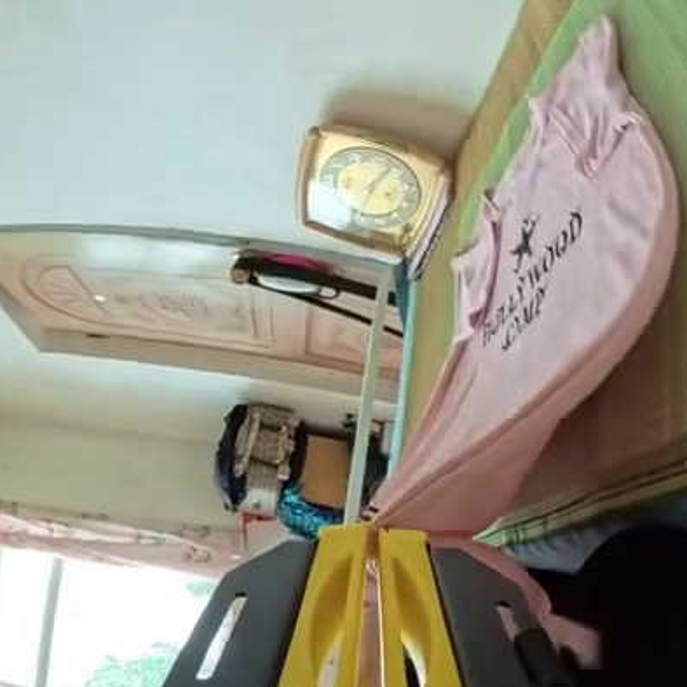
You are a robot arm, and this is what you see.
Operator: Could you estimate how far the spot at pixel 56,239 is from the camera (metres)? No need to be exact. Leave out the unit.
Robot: 1.58
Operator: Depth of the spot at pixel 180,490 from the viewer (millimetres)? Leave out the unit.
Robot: 2849
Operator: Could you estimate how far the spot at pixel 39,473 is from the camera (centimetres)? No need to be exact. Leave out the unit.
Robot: 279
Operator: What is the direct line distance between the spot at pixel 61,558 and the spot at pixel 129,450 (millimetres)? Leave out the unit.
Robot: 898
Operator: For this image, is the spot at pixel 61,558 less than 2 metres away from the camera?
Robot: no
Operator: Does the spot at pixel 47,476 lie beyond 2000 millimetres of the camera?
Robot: yes
